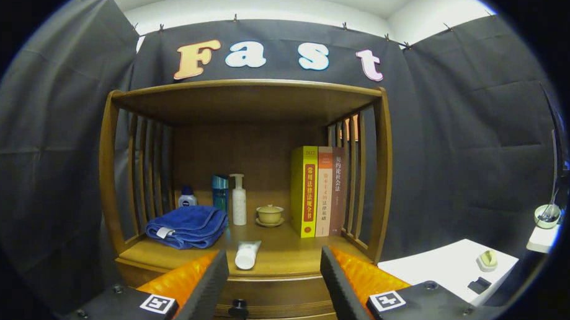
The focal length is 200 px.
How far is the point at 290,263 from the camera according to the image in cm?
36.8

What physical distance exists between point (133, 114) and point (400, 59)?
1.78 meters

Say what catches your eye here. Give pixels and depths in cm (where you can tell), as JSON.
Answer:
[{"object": "white tube", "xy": [246, 254], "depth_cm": 36.1}, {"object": "saucer", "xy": [270, 225], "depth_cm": 59.7}, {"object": "countertop", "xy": [282, 254], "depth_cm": 41.4}, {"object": "white table", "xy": [449, 267]}, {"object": "folded blue towel", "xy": [188, 226], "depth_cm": 43.1}, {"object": "small dark knob", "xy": [239, 307], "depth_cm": 29.5}]

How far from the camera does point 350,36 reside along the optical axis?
123.6 cm

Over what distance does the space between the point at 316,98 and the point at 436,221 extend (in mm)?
1353

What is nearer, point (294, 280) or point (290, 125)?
point (294, 280)

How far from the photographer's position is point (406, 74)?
1.23 metres

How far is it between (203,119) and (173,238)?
1.388 feet

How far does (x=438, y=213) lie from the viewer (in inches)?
42.81

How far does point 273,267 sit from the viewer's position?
35.1 centimetres

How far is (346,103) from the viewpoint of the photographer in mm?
481

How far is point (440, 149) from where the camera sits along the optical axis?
115.1cm

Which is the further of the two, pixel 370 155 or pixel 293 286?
pixel 370 155

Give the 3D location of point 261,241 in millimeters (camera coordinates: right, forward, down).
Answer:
(-60, 490, 245)

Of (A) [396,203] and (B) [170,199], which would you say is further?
(A) [396,203]

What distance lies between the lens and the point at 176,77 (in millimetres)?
1047

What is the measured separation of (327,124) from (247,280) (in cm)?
61.3

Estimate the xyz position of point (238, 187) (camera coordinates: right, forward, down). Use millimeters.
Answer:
(-150, 637, 102)
